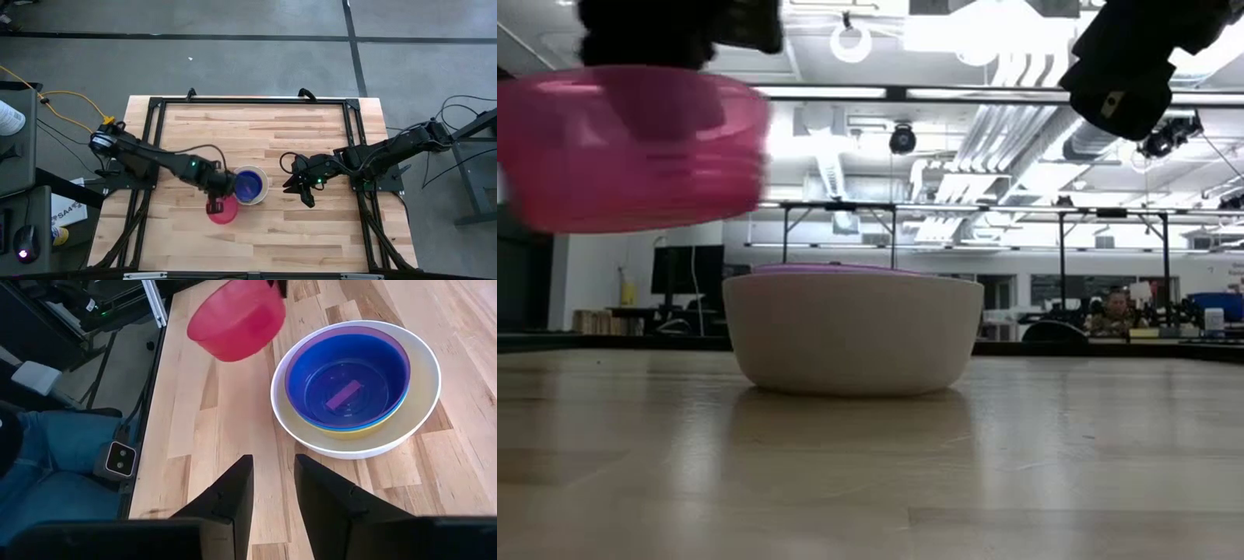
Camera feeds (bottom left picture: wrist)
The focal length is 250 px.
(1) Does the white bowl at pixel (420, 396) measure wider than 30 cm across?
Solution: No.
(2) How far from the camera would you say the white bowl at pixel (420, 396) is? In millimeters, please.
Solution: About 221 mm.
